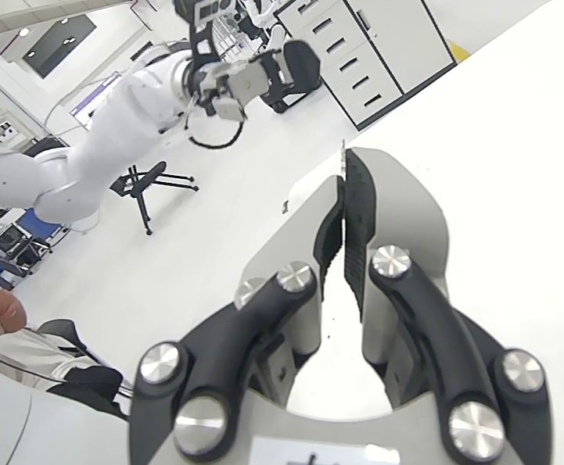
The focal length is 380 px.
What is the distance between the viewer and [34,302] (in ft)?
15.978

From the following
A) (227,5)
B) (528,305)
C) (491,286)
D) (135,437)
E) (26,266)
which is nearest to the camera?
(135,437)

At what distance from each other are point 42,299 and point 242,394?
18.270 ft

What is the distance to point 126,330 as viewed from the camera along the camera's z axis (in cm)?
286.7

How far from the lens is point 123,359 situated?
8.516ft

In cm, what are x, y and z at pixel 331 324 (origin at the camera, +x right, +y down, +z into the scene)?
(5.7, 10.1, 42.7)

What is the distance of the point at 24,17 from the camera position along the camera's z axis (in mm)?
5069

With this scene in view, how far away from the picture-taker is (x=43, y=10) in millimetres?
5228

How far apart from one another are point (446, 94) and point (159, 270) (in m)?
3.028

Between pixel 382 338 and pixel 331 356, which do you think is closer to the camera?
pixel 382 338

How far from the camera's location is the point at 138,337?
8.723 ft

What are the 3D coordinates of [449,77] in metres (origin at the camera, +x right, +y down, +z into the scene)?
(0.289, -0.263, 0.588)

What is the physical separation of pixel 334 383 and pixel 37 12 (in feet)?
22.405

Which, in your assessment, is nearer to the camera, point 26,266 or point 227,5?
point 227,5

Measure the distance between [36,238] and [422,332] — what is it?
6.474 m

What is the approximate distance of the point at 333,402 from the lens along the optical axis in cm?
36.1

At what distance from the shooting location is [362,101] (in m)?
2.284

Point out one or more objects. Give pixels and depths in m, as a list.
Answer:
- white drawer cabinet (367, 37): 2.024 m
